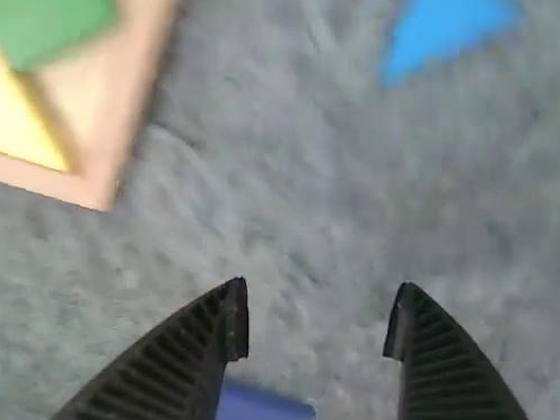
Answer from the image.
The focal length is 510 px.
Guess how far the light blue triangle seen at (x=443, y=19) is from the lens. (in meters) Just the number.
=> 0.159
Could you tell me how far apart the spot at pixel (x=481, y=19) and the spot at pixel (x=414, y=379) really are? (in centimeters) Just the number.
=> 12.0
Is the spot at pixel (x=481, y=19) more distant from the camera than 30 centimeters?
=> Nope.
